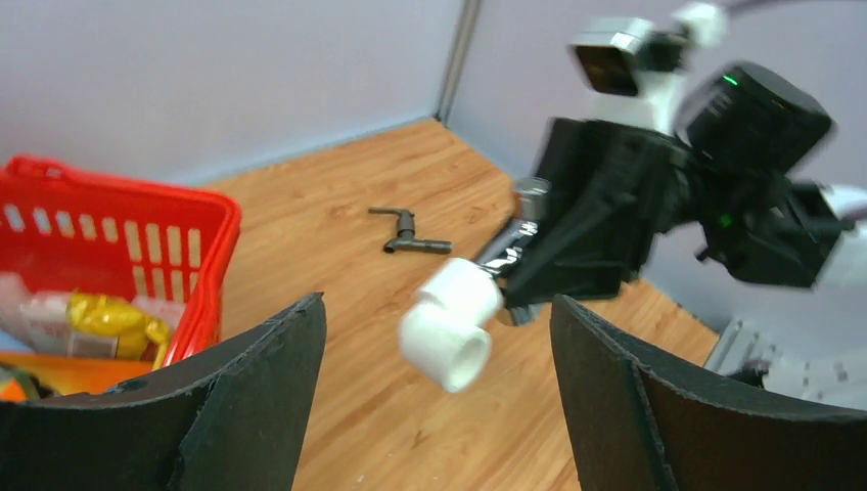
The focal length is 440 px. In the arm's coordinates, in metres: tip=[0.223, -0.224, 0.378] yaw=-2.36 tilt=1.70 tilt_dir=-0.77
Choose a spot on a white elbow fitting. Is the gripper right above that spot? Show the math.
White elbow fitting: pixel (444, 340)
Going straight down, the gripper lands: below the image
Gap right in the image: about 0.013 m
Gap up in the image: about 0.022 m
Image right, in the arm's axes = (cos(yaw), sin(yaw)) = (cos(-2.36), sin(-2.36)) = (-0.710, -0.704)
Image up, in the arm's axes = (-sin(yaw), cos(yaw)) = (0.704, -0.710)
Move = gap right * image right + gap up * image up = 0.013 * (-0.710, -0.704) + 0.022 * (0.704, -0.710) = (0.006, -0.025) m
Goal = tip + move = (0.223, -0.224) + (0.006, -0.025) = (0.229, -0.249) m
Length of the move = sqrt(0.006^2 + (-0.025)^2) = 0.026 m
Lined up (within 0.02 m)? 0.026 >= 0.02, so no
